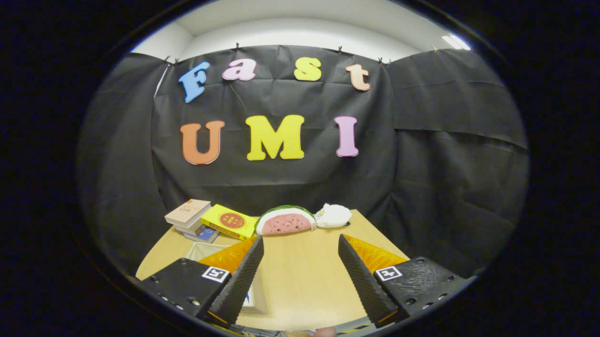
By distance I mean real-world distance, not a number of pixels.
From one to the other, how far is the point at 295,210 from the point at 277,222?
0.107 metres

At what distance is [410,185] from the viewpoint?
0.847m

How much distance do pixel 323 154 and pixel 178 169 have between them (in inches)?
40.45

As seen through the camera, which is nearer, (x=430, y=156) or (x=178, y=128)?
(x=430, y=156)

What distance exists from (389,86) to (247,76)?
3.611 ft

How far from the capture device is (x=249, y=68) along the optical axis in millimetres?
806

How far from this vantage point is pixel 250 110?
0.867 meters

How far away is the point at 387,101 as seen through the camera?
36.57 inches

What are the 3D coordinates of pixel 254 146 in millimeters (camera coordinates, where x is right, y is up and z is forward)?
(-277, 157, 901)

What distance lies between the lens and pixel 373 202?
1.017 m

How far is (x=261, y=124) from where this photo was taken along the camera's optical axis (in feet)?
2.916

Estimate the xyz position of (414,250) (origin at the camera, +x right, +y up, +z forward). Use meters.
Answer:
(0.802, -0.661, 0.688)

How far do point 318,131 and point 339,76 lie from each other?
0.526 meters

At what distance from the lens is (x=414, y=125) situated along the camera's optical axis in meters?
0.789

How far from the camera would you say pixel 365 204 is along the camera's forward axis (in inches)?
40.15

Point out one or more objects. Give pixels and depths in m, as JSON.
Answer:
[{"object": "yellow book", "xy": [229, 221], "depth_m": 0.642}, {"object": "small white plush", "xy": [332, 215], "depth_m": 0.703}, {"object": "watermelon-slice toy", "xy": [286, 221], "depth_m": 0.667}, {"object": "wooden table", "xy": [300, 281], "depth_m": 0.364}]

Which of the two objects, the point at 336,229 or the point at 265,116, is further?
the point at 265,116

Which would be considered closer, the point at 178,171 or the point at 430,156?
the point at 430,156
